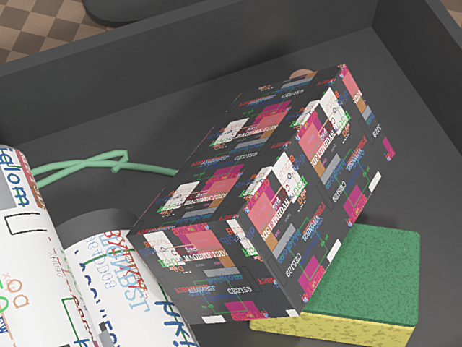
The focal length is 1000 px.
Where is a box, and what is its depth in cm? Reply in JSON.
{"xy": [265, 200], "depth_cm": 46.8}
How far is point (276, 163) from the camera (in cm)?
47.8
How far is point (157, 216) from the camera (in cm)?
49.9
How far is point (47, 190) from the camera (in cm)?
62.8
